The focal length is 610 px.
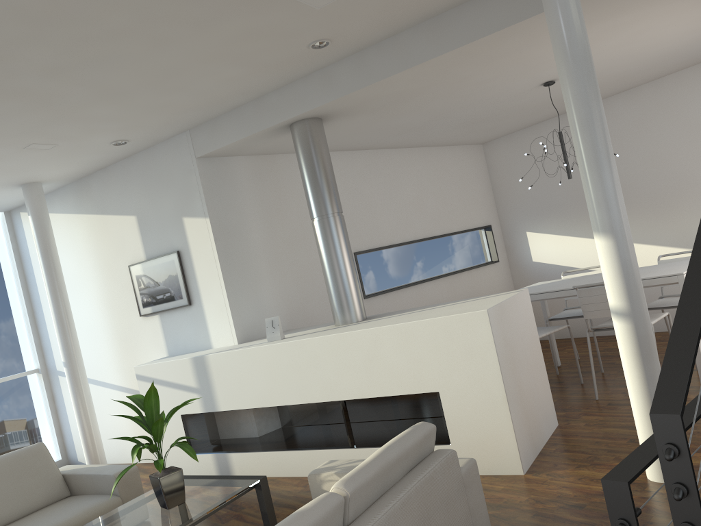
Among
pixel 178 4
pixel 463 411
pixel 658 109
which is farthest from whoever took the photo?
pixel 658 109

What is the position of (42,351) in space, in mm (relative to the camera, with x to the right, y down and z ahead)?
(-2845, 665, 5599)

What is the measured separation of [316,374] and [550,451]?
1.36 meters

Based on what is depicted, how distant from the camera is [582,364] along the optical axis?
5.03 metres

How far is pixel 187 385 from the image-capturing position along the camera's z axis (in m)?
4.19

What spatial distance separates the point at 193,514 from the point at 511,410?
158 cm

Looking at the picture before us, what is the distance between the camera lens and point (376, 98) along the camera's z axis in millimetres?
3811

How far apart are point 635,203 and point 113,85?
4.51 m

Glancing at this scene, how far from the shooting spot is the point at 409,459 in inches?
83.7

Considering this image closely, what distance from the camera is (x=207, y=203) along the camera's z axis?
4.32m

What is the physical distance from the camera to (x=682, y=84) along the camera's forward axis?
16.7 ft

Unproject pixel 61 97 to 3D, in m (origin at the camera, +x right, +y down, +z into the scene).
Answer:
(-1.52, -0.95, 3.19)

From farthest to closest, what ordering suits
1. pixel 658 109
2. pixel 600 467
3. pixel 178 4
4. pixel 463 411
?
pixel 658 109 → pixel 463 411 → pixel 600 467 → pixel 178 4

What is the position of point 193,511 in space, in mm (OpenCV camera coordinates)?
(-705, 1042, 2723)

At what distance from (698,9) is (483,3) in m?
1.38

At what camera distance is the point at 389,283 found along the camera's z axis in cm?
552

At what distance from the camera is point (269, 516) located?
9.74 feet

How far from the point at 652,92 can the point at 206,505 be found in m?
4.90

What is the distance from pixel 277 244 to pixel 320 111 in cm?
120

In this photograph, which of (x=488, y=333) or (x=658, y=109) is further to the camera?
(x=658, y=109)

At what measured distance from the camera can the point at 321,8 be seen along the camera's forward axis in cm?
283

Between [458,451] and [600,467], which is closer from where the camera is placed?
[600,467]

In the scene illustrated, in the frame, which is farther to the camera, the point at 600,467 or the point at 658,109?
the point at 658,109
